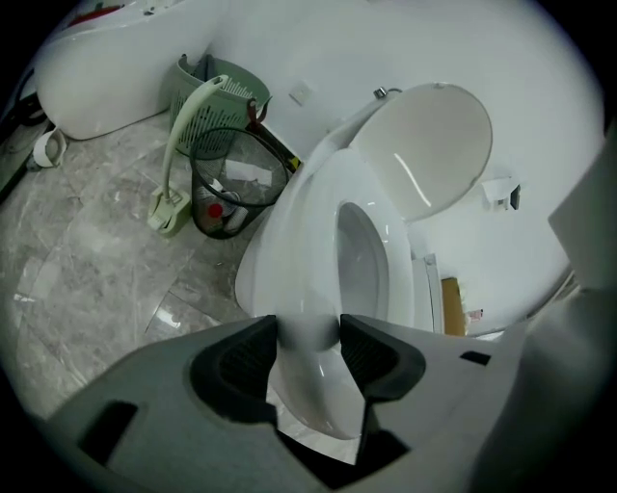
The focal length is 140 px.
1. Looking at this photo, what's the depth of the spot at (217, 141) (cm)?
It's 44 centimeters away.
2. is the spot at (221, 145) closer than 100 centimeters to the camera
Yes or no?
yes
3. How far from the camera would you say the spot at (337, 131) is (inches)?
That's 12 inches.
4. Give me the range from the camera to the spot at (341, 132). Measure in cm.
That's 30 centimeters.
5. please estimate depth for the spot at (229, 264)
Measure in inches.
The camera is 18 inches from the spot at (229, 264).
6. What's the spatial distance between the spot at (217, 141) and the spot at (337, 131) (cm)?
My estimate is 46 centimeters.
